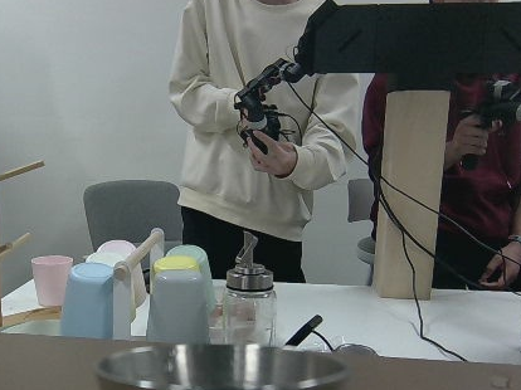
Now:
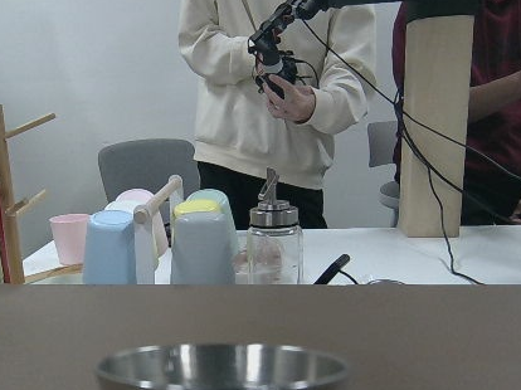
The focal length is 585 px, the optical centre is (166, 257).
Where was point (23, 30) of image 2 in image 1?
[18, 66]
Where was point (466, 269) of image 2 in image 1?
[434, 335]
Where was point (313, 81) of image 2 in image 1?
[297, 136]
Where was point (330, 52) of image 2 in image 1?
[313, 114]
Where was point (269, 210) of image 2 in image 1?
[246, 274]
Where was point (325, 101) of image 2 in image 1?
[306, 158]
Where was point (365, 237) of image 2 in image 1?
[340, 294]
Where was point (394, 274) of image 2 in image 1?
[364, 338]
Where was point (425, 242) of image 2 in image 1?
[397, 303]
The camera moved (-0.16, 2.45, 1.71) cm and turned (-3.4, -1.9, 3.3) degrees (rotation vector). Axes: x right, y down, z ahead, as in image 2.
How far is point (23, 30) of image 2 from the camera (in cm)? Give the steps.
Same point in image 1: (18, 66)
Lens distortion: small
Corrected for the turn = (18, 66) rotated by (3.4, 1.9, -3.3) degrees = (24, 37)
Disparity in y = 37 - 30 = 7 px, too small to triangulate
Depth: about 237.7 cm
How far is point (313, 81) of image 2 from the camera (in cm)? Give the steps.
Same point in image 1: (297, 136)
Lens distortion: small
Corrected for the turn = (297, 136) rotated by (3.4, 1.9, -3.3) degrees = (311, 90)
Disparity in y = 90 - 81 = 9 px, too small to triangulate
Depth: about 146.2 cm
